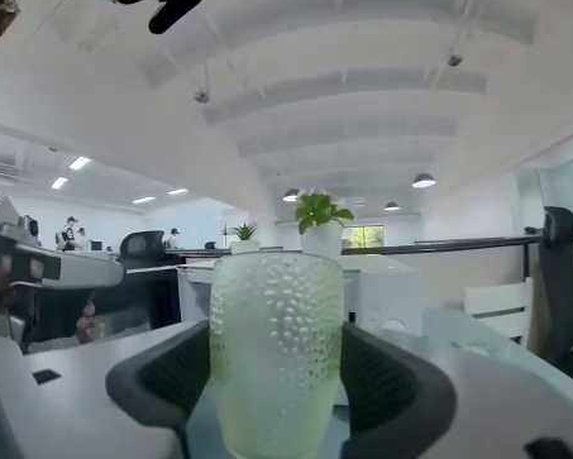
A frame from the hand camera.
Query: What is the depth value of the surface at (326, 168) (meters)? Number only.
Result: 4.91
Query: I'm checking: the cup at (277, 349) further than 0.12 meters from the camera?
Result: No.
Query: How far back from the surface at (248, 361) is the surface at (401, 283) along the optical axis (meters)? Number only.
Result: 0.12
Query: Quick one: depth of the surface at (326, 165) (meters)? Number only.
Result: 4.84
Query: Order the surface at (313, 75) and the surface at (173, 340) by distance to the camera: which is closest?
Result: surface at (173, 340)
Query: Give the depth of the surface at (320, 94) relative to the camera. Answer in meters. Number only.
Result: 2.92
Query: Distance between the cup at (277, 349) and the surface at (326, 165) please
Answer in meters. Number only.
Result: 5.19
